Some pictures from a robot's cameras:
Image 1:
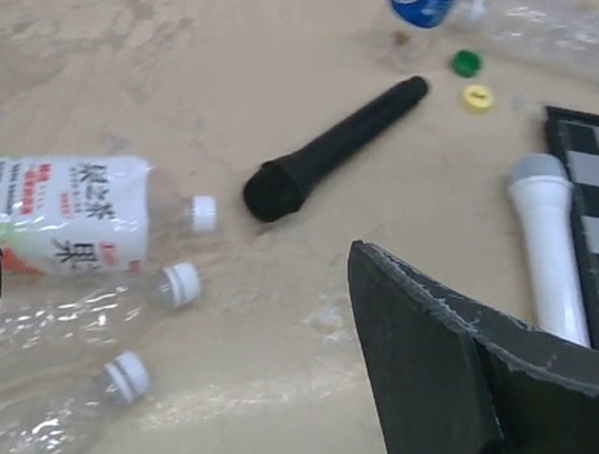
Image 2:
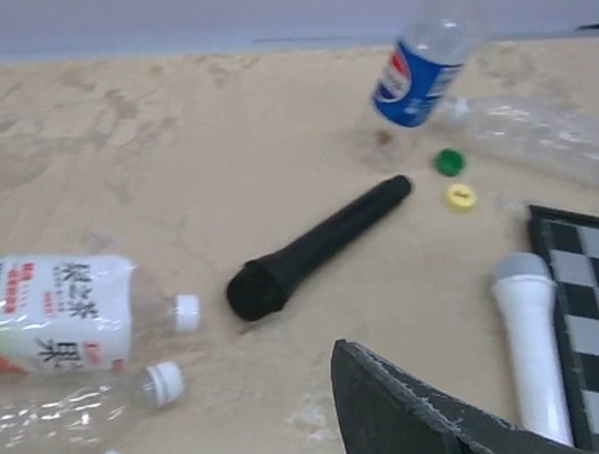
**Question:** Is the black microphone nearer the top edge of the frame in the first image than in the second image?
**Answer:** yes

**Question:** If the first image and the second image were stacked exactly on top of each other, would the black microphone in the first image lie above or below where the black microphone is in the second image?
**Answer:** above

